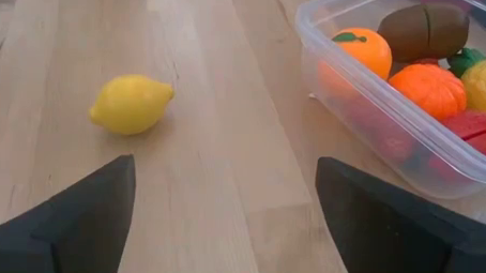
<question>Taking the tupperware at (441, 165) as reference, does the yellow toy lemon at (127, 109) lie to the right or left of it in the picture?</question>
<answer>left</answer>
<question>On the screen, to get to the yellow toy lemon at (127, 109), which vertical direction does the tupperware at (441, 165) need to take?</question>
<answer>up</answer>
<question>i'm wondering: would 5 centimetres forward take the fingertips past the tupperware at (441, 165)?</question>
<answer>No.</answer>
